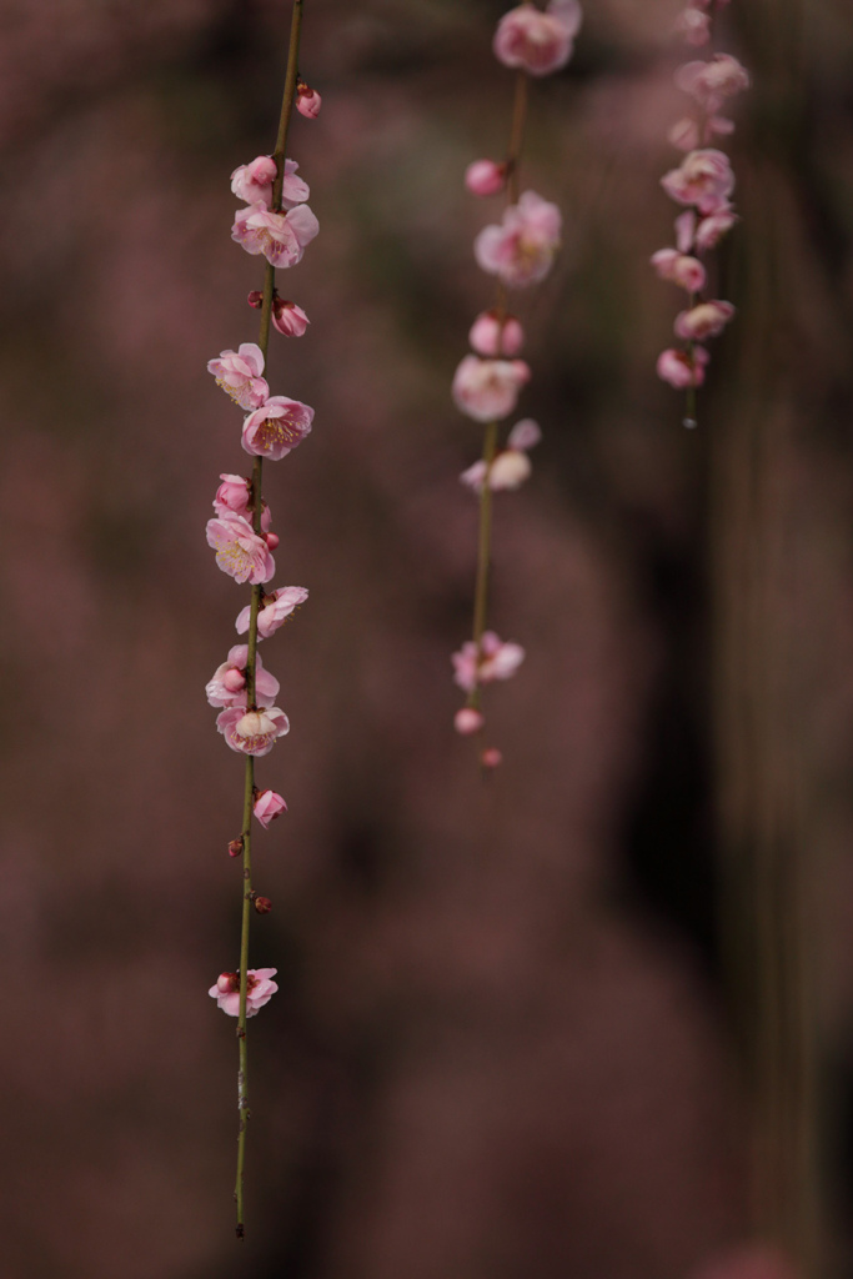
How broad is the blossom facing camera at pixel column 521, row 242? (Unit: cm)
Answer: 2.4
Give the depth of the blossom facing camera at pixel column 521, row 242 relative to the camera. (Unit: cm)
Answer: 28.6
